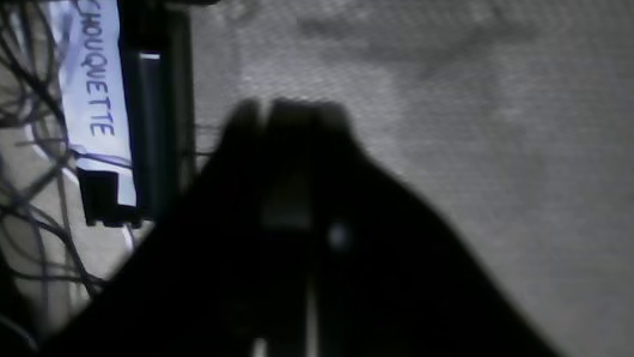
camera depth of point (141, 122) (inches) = 29.4
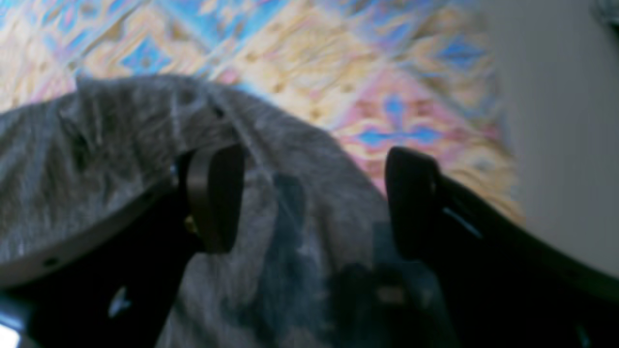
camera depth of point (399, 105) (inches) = 7.7
